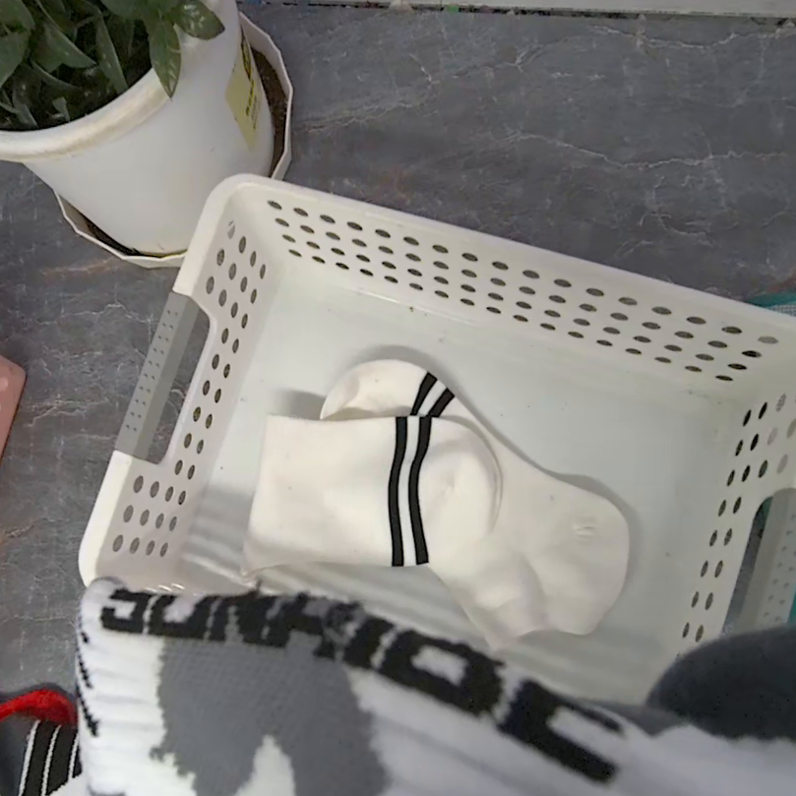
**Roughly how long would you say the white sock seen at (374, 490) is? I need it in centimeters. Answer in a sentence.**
The longest side of the white sock seen at (374, 490) is approximately 13.3 centimeters.

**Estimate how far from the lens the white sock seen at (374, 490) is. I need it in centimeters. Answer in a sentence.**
From where the picture was taken, the white sock seen at (374, 490) is about 36.4 centimeters away.

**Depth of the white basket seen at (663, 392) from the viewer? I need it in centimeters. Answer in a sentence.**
The range from the camera to the white basket seen at (663, 392) is 35.0 centimeters.

